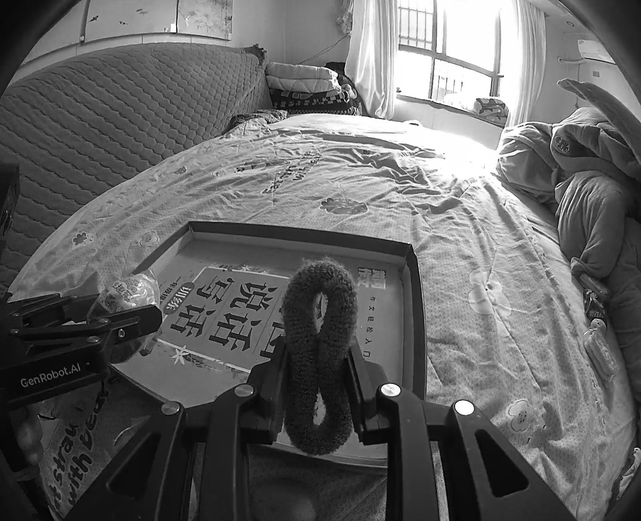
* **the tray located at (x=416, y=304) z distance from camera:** 203 millimeters.
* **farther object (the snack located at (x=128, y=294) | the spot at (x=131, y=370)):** The spot at (x=131, y=370).
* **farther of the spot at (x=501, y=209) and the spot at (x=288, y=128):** The spot at (x=288, y=128).
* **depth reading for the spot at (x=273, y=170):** 494 millimeters.
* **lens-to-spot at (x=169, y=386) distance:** 161 millimeters.
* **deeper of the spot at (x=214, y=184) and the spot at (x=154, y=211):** The spot at (x=214, y=184).
